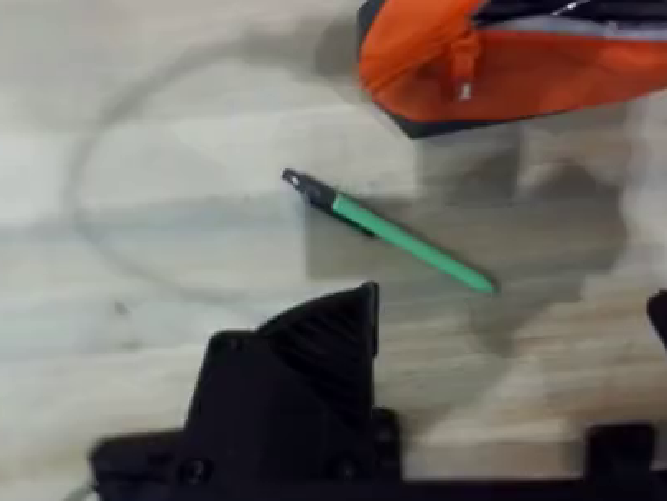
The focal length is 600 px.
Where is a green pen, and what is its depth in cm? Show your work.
Location: (389, 236)
Endpoints: (282, 176), (495, 287)
Apparent size = √((495 − 282)² + (287 − 176)²) = 240 px
True size ≈ 14.7 cm
Distance = focal length × true size ÷ apparent size = 600 × 14.7 ÷ 240 = 36.8 cm
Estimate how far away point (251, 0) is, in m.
0.331
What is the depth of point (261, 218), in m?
0.361
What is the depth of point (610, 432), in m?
0.406
